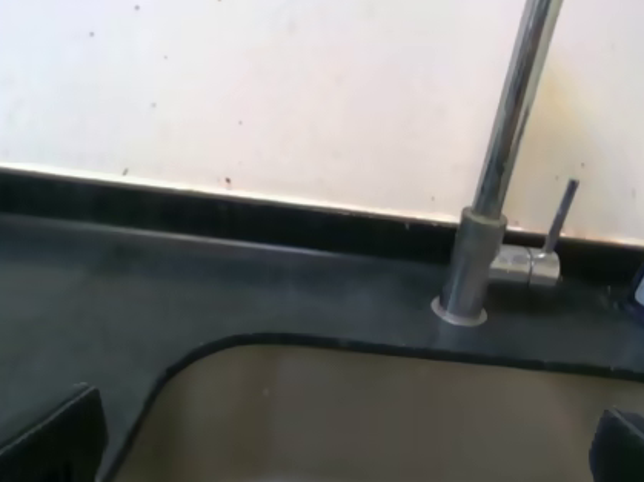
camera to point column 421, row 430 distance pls 396 millimetres
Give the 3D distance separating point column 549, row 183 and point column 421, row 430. 269 millimetres
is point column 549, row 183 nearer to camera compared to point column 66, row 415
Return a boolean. false
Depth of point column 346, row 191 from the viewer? 500 millimetres
